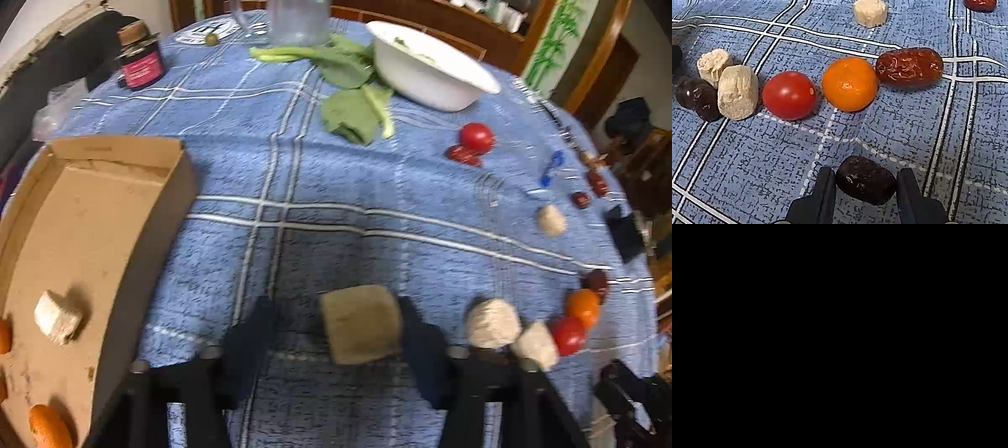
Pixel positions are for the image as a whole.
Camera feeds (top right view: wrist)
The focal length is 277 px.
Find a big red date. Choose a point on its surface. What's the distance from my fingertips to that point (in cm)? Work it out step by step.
Where the fingertips would meet: pixel (865, 179), depth ≈ 12.9 cm
Big red date: pixel (909, 67), depth ≈ 15.7 cm
Forward = object depth − fingertip depth = 15.7 − 12.9 = 2.8 cm
Right of the fingertips ≈ 2.6 cm
Down from the fingertips ≈ -5.7 cm
Distance = √(forward² + right² + down²) = √(2.8² + 2.6² + (-5.7)²) = 6.9 cm
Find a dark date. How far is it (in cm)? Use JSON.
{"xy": [867, 184], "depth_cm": 11.4}
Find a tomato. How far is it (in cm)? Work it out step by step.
Location: (788, 94)
Edge pixels: (774, 76), (807, 117)
Size in the image = √((807 − 774)² + (117 − 76)²) = 53 px
True size ≈ 3.2 cm
Depth = focal length × true size / size in the image = 277 × 3.2 / 53 = 16.7 cm
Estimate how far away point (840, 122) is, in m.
0.166
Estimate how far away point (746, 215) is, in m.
0.132
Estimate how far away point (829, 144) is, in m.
0.158
